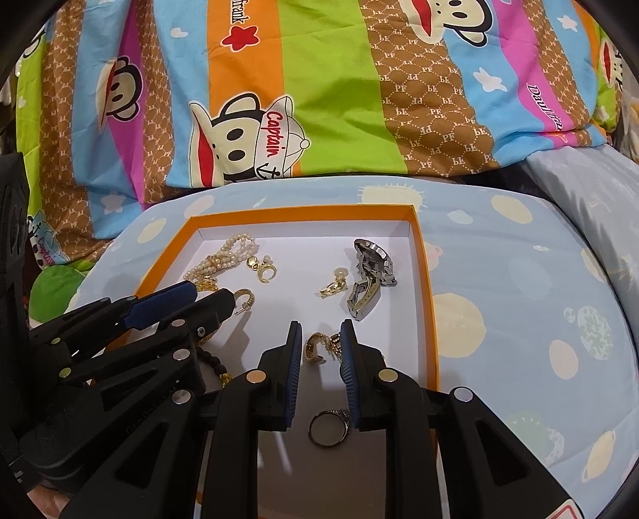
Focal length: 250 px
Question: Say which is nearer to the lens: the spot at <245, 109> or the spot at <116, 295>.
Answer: The spot at <116, 295>.

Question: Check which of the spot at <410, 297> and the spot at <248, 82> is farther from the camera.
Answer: The spot at <248, 82>.

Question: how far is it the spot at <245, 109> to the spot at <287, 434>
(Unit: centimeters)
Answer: 42.0cm.

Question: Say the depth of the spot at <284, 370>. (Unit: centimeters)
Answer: 8.4cm.

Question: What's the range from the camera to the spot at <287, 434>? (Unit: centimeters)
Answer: 10.7cm.

